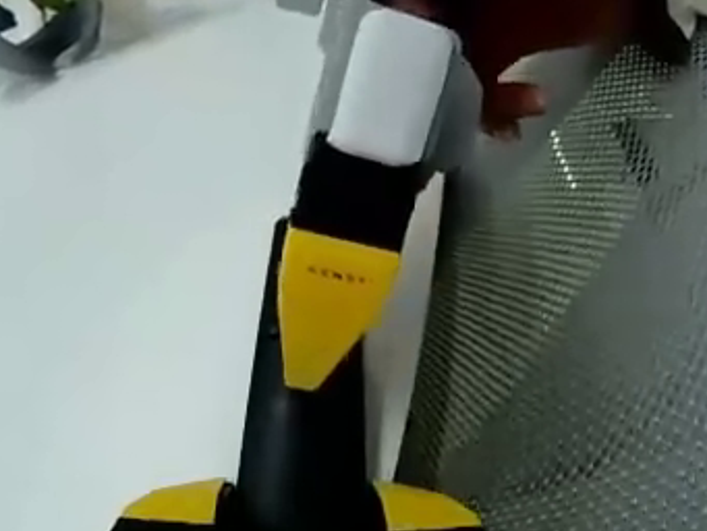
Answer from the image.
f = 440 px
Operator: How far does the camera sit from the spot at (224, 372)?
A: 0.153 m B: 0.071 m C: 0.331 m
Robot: A
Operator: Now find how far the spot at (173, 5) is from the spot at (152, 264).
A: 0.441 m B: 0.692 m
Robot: B
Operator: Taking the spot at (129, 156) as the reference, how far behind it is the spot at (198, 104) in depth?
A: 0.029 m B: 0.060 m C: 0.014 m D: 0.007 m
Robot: B
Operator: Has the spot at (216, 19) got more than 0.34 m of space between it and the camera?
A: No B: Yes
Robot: B
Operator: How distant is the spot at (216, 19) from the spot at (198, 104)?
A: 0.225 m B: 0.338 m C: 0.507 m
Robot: B
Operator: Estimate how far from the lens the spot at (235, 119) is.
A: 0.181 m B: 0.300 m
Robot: B
